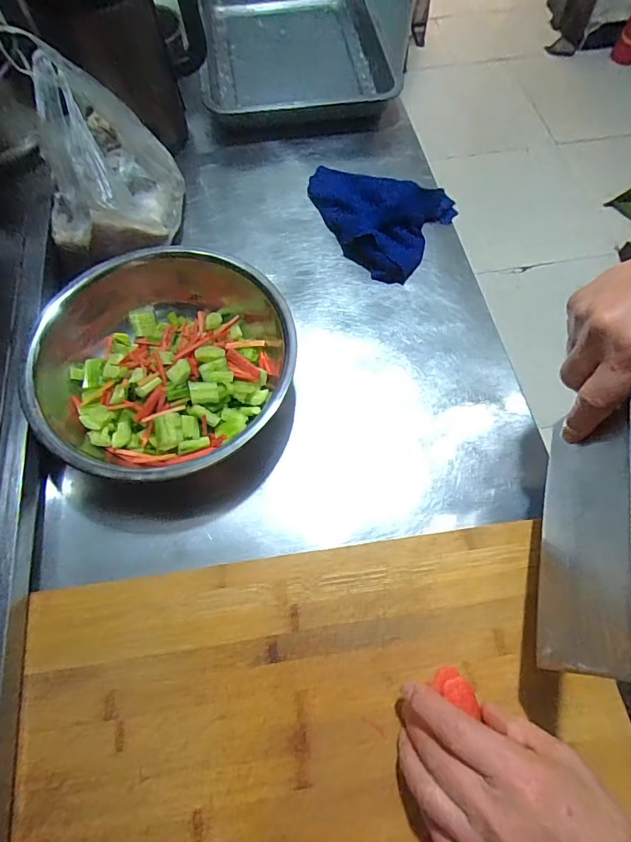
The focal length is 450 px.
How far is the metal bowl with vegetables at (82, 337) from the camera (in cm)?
46.2
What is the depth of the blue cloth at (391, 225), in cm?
58.8
